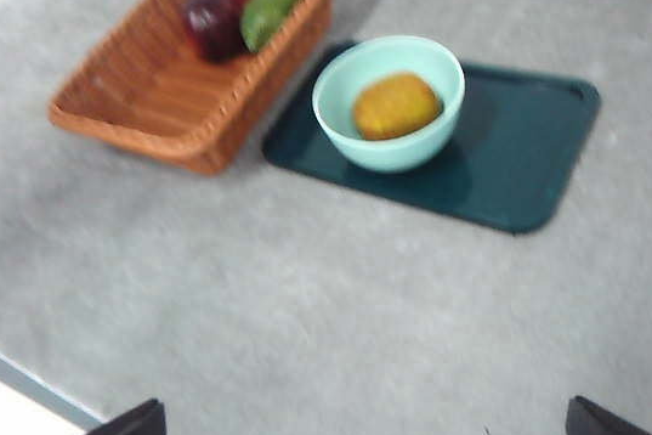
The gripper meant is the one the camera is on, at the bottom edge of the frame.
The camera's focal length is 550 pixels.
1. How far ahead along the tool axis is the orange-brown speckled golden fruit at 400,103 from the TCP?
36.2 cm or so.
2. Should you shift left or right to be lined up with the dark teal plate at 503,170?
It's right for the dark teal plate at 503,170.
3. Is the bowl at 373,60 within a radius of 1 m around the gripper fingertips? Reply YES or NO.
YES
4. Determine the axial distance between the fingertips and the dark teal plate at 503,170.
It's 34.1 cm.
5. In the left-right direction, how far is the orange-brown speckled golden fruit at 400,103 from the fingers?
2.8 cm to the right, more or less.
